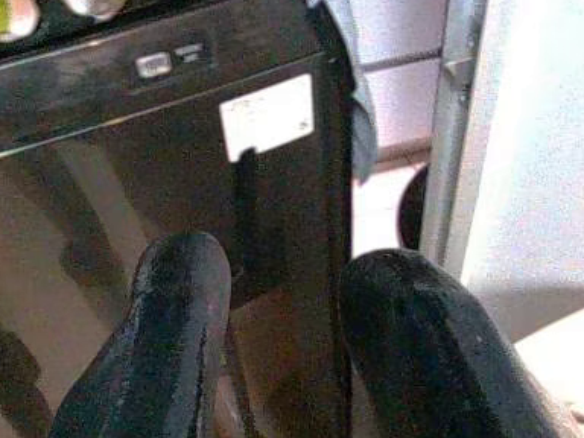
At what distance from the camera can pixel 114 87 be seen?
33.7 cm

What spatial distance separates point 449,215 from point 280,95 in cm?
14.1

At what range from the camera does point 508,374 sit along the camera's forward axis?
68 millimetres

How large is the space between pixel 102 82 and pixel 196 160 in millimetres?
77

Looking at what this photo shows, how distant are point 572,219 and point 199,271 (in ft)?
0.926

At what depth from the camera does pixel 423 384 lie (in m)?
0.072

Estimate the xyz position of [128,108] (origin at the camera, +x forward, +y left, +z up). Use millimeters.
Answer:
(346, 94, 63)

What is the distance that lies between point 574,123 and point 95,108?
9.78 inches

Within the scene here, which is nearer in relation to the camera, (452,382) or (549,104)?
(452,382)

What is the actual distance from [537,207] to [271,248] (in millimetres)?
184

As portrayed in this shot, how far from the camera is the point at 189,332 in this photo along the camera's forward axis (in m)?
0.071

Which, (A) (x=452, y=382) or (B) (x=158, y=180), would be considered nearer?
(A) (x=452, y=382)

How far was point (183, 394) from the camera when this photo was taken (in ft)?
0.205

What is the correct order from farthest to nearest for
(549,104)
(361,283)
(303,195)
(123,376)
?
(303,195)
(549,104)
(361,283)
(123,376)

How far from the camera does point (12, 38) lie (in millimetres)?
354

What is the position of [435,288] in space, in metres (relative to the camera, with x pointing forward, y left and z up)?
(0.082, -0.019, -0.009)

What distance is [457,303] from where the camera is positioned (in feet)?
0.262

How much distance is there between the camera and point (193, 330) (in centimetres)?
7.2

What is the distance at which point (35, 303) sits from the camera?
416mm

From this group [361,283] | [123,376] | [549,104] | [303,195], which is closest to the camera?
[123,376]

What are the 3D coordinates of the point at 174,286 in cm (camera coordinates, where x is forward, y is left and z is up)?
(7.9, 1.6, -0.9)

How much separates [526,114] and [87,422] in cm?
32.7

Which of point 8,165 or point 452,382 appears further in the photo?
point 8,165
